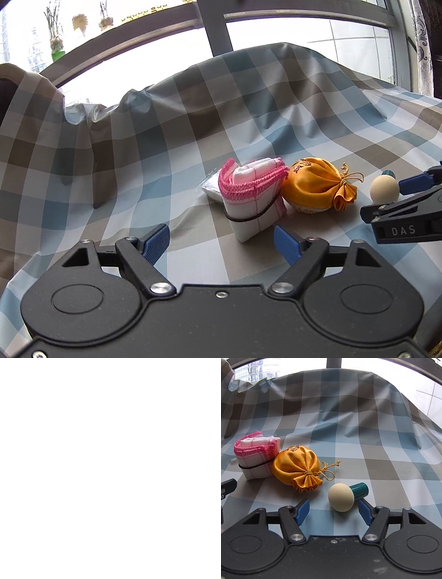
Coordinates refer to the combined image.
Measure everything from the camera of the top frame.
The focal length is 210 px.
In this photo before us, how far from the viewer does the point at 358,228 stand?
17.7 centimetres

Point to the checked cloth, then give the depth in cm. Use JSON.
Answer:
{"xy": [192, 154], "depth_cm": 39.9}

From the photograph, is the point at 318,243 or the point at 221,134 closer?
the point at 318,243

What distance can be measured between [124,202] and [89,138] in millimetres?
177

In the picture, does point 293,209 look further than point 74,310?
Yes

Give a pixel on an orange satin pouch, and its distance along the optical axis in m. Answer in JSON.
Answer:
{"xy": [311, 190], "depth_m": 0.197}

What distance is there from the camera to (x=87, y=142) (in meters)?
0.377

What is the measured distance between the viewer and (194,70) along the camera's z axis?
416 millimetres

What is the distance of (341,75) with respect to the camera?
0.425 metres

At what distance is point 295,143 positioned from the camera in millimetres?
356

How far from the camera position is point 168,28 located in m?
0.523

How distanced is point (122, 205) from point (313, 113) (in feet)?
1.373

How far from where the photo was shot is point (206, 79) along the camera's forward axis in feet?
1.369

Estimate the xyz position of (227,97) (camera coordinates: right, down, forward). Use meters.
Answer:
(0.009, -0.176, 0.420)

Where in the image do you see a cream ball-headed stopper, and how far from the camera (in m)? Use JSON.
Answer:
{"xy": [384, 190], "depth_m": 0.172}

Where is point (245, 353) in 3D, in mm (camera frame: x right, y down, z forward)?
(5, 41, 35)

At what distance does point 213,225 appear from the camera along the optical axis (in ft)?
0.797

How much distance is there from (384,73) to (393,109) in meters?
0.881

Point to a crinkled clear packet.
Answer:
(211, 190)

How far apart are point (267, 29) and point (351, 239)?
804 millimetres

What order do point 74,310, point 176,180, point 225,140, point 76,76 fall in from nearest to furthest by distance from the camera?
point 74,310
point 176,180
point 225,140
point 76,76
